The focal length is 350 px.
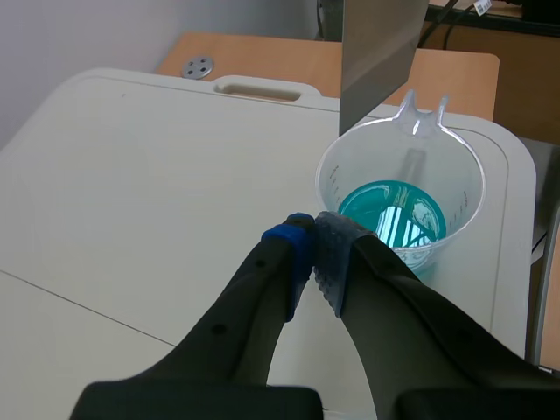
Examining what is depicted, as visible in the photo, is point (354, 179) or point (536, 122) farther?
point (536, 122)

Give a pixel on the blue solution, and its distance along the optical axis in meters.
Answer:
[395,219], 0.264 meters

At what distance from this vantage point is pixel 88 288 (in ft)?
0.971

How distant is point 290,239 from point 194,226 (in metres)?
0.227

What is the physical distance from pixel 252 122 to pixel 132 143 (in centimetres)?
13.4

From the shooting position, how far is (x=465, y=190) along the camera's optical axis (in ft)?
0.684

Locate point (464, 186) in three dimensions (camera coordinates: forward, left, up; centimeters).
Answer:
(21.0, -11.1, 1.8)

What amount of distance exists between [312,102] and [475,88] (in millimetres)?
411

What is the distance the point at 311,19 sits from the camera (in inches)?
57.78

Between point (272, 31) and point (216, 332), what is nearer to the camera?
point (216, 332)

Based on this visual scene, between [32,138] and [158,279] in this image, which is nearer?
[158,279]

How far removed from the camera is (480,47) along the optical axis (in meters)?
0.729

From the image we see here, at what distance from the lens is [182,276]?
28.6 cm

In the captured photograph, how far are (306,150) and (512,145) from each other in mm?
176

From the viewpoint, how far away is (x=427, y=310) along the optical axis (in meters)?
0.065

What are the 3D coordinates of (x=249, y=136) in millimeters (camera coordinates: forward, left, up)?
(347, 33, 81)

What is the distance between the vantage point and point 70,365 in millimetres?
266

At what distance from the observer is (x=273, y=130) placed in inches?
13.62
